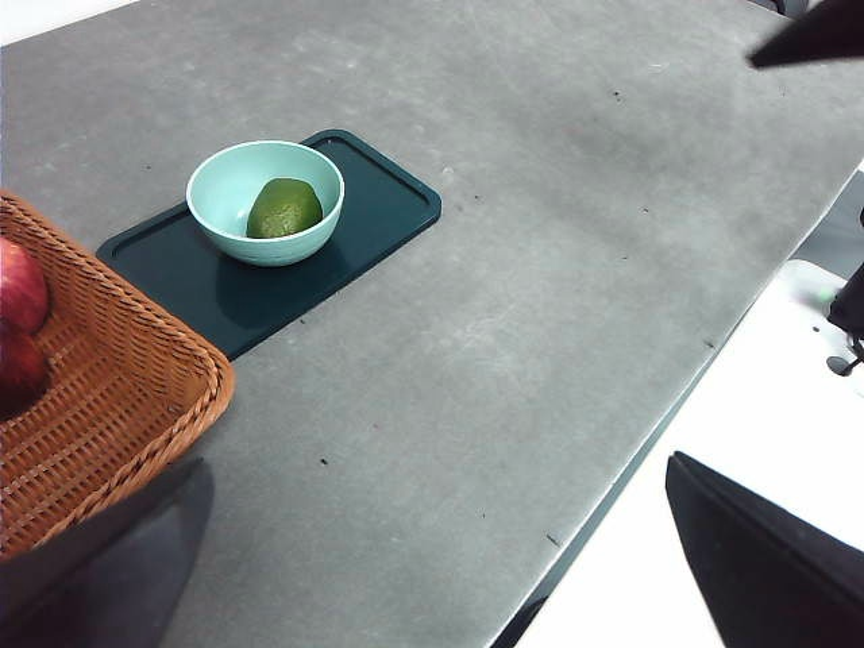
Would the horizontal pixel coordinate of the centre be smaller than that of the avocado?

no

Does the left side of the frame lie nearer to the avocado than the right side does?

yes

